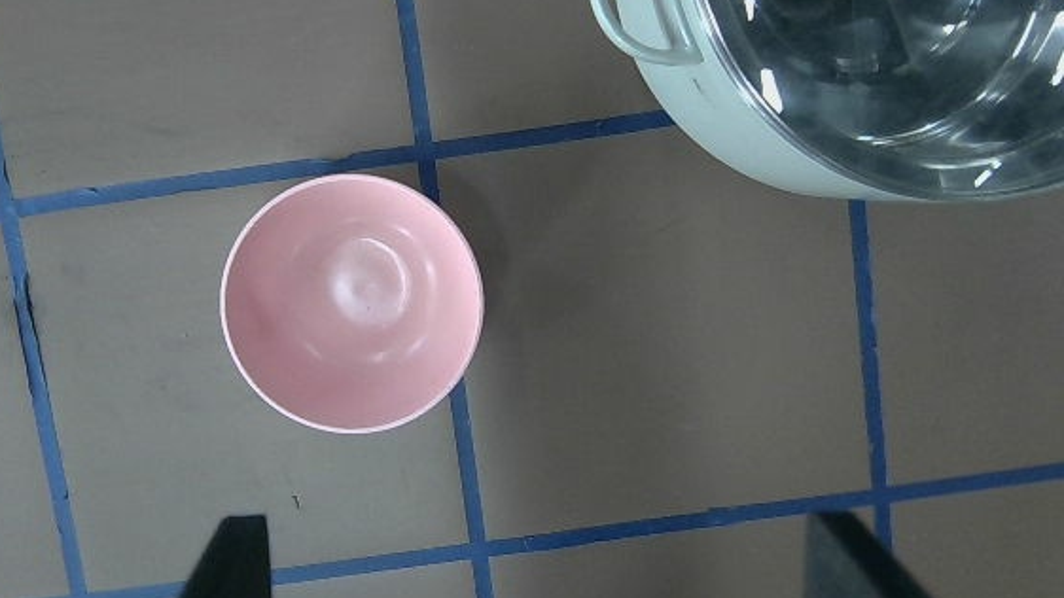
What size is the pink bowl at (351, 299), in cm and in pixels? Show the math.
Physical size ≈ 13.4 cm
Edges: (220, 303), (481, 303)
Size in the image = 481 − 220 = 261 px
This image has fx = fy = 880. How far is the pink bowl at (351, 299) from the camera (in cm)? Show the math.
Distance = focal length × physical size / size in the image = 880 × 13.4 / 261 = 45.2 cm
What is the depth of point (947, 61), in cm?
43.2
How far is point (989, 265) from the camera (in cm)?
50.0
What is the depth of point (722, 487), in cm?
51.4
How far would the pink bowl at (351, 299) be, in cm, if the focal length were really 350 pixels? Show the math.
Distance = focal length × physical size / size in the image = 350 × 13.4 / 261 = 18.0 cm
